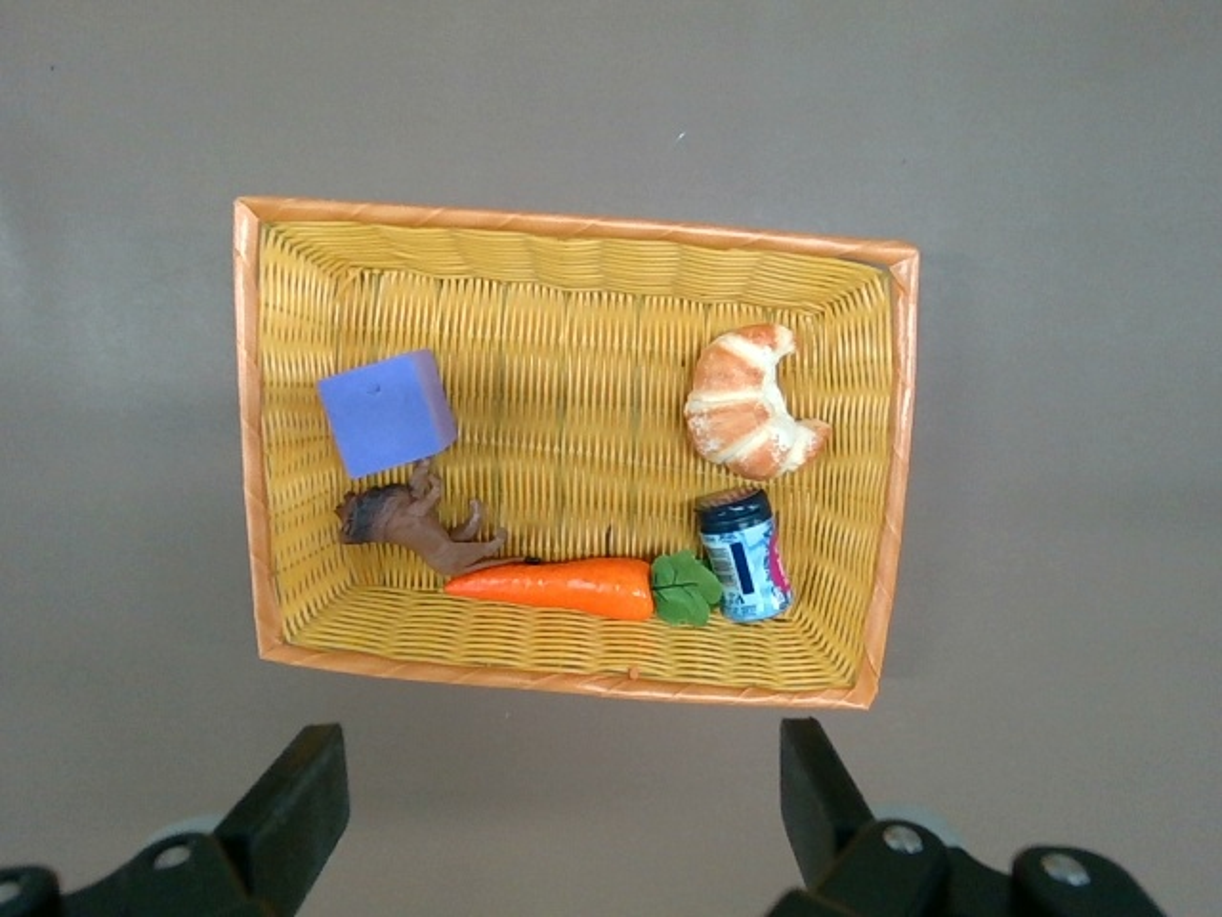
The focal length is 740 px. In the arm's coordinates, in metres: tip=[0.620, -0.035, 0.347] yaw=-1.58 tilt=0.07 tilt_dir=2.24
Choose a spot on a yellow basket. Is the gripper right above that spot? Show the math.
Yellow basket: at (566, 325)
Spot straight below the gripper: (620, 471)
Gap right in the picture ~ -0.035 m
Gap up in the picture ~ 0.097 m
Picture right, in the arm's axes = (cos(yaw), sin(yaw)) = (cos(-1.58), sin(-1.58)) = (-0.009, -1.000)
Picture up, in the arm's axes = (-sin(yaw), cos(yaw)) = (1.000, -0.009)
Move = gap right * picture right + gap up * picture up = -0.035 * (-0.009, -1.000) + 0.097 * (1.000, -0.009) = (0.097, 0.034) m
Target = tip + move = (0.620, -0.035) + (0.097, 0.034) = (0.717, -0.001) m
Distance to move = sqrt(0.097**2 + 0.034**2) = 0.103 m
Lined up (within 0.02 m)? 0.103 >= 0.02, so no
